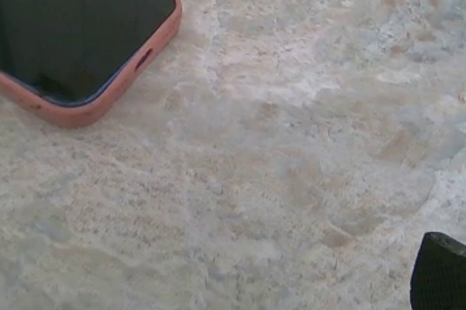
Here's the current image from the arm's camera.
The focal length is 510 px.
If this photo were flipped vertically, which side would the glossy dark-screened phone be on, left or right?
Left.

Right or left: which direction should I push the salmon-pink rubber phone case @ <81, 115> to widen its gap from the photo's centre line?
Left.

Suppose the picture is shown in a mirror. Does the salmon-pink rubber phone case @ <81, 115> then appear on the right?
Yes.

